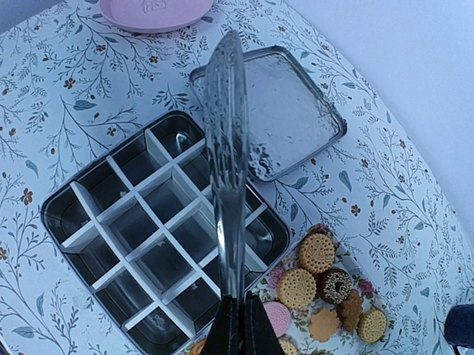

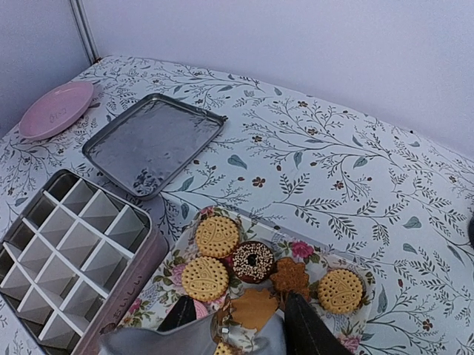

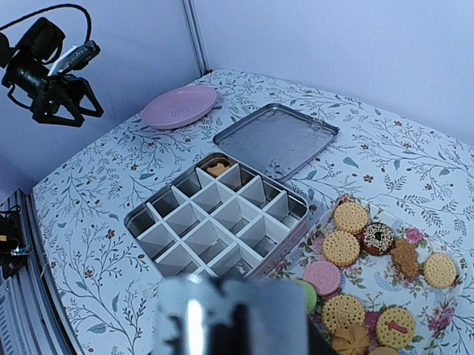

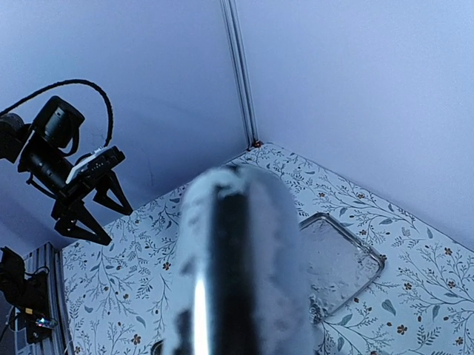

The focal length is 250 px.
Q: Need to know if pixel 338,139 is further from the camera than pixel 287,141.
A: no
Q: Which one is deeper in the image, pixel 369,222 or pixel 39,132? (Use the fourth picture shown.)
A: pixel 369,222
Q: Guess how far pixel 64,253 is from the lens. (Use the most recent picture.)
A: ~53.1 centimeters
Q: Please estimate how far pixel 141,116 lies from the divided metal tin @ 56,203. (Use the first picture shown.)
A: ~14.9 centimeters
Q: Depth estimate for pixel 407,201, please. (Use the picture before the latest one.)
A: ~31.9 centimeters
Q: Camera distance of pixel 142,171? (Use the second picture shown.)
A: ~34.0 centimeters
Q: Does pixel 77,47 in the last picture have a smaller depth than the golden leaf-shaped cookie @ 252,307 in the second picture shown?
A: no
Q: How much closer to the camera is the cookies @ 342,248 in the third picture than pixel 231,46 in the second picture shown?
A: 18.6 centimeters
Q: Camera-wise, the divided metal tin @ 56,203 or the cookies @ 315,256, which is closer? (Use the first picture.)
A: the divided metal tin
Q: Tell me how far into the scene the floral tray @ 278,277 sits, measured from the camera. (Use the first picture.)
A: ~26.8 centimeters
